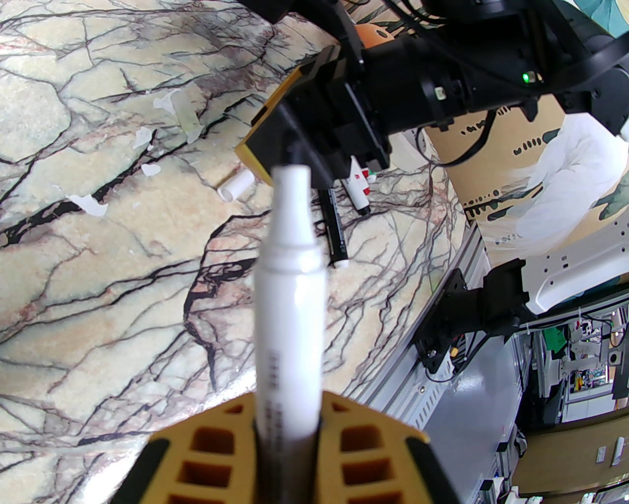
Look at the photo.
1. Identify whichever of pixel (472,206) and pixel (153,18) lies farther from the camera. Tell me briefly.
Looks like pixel (472,206).
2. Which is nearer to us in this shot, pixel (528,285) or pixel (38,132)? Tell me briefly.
Pixel (38,132).
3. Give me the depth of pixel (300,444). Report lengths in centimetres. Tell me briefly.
6 centimeters, roughly.
